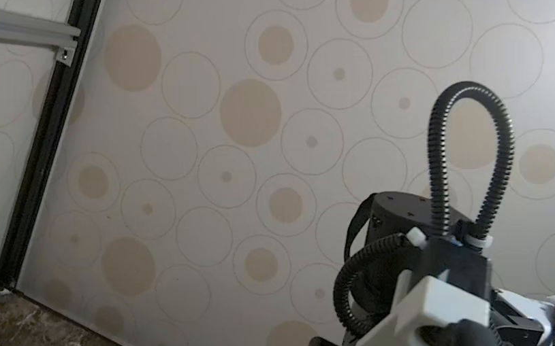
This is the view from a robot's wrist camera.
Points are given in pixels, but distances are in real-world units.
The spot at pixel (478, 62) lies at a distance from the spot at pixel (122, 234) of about 66.2 cm.
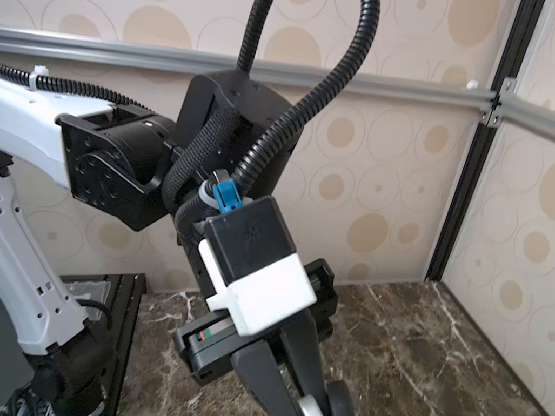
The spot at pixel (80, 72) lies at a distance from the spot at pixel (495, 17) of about 75.2 cm.
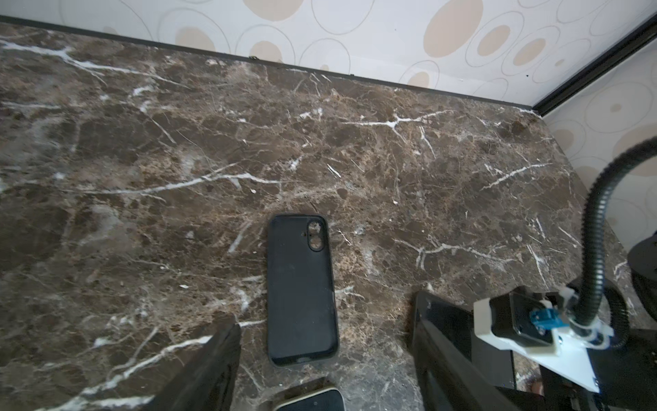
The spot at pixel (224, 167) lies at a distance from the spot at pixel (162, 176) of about 6.7 cm.
